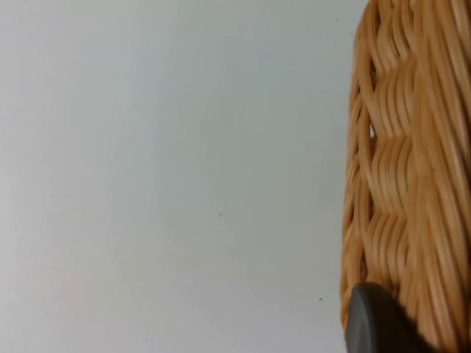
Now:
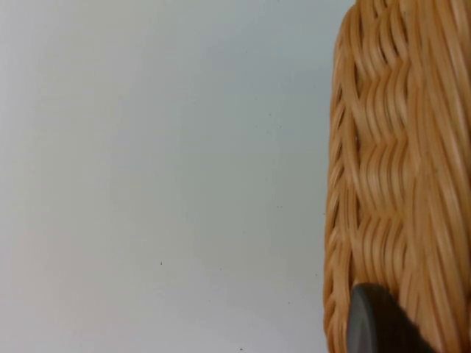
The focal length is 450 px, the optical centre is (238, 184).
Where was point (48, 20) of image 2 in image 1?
out of view
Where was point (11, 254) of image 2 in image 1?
[72, 218]
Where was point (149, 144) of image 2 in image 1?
[192, 84]
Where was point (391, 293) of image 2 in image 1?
on the gripper
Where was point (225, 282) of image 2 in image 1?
[297, 226]
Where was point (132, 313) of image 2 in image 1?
[199, 266]
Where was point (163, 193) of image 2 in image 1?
[215, 136]
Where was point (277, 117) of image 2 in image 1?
[342, 22]
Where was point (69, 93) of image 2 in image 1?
[101, 43]
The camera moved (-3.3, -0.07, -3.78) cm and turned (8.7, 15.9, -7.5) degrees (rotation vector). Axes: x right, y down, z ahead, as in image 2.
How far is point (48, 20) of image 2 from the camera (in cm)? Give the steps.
In image 1: out of view, so can't triangulate
Depth ≈ 26.6 cm
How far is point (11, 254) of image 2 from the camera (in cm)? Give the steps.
In image 1: (72, 218)
Lens distortion: small
Corrected for the turn = (72, 218) rotated by (-8.7, -15.9, 7.5) degrees = (-105, 264)
Parallax in x = -105 - 11 = -116 px
Pixels from centre = -105 - 238 = -343 px
Depth = (focal length * move right - pixels from centre * move ahead) / parallax = (450 * (-3.3) - (-343) * (-3.78)) / (-116) = (-1485 - 1296.54) / (-116) = -2781.54 / (-116) = 24.0 cm
